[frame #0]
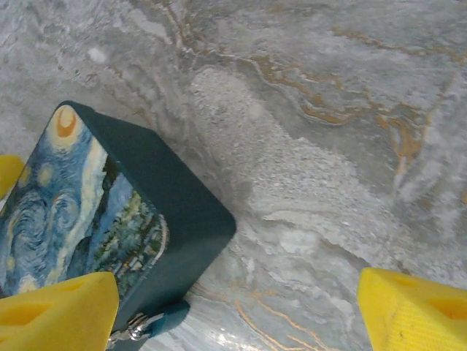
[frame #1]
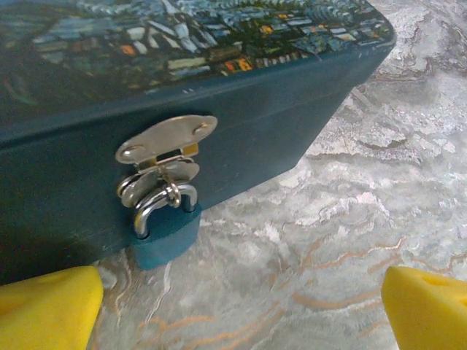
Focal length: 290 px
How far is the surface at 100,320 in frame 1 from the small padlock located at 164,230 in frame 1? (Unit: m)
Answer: About 0.04 metres
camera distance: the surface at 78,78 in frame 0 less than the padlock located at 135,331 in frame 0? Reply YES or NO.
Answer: NO
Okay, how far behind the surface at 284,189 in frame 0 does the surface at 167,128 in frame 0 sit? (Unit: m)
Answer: About 0.05 metres
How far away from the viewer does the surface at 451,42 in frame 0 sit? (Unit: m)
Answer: About 0.15 metres
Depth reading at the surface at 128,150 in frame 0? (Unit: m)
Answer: About 0.17 metres
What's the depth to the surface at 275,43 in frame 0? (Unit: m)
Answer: About 0.20 metres
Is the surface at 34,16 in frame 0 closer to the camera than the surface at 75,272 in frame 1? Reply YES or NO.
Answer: NO
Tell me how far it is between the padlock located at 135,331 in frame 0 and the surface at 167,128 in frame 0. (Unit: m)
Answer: About 0.15 metres
